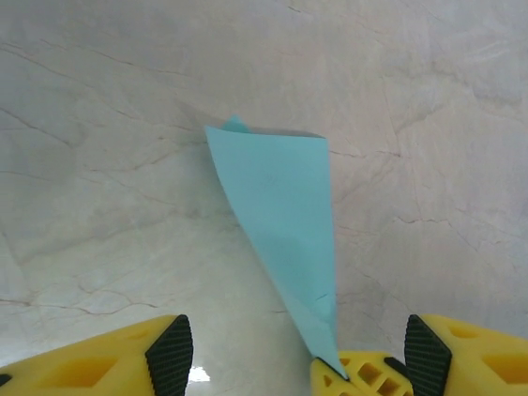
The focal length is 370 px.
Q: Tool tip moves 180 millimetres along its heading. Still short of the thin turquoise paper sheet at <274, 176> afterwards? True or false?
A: false
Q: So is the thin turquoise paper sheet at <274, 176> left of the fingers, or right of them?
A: The thin turquoise paper sheet at <274, 176> lies to the gripper's left.
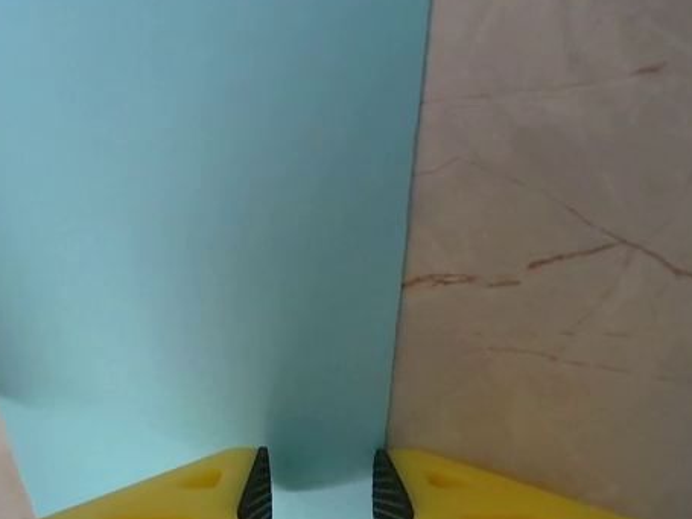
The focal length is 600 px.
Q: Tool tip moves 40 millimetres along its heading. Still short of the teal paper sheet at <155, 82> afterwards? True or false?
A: false
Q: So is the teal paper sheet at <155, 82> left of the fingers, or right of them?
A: The teal paper sheet at <155, 82> lies to the gripper's left.
